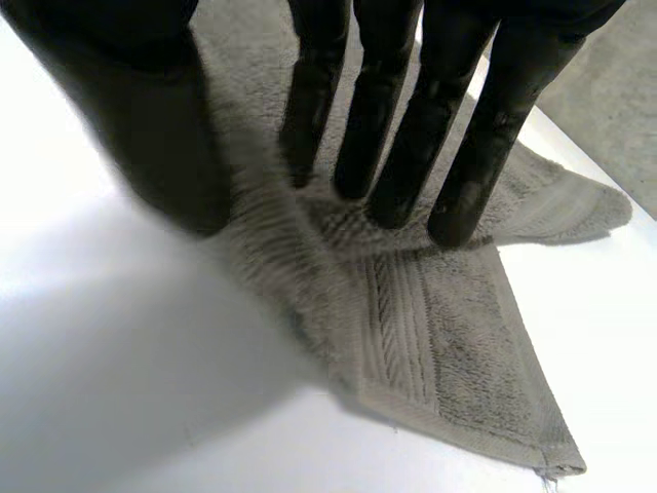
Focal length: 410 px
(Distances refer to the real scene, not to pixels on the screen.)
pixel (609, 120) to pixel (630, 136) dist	3.7 cm
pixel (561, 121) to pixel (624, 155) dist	10.4 cm
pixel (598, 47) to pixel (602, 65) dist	2.6 cm
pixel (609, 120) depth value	59.4 cm
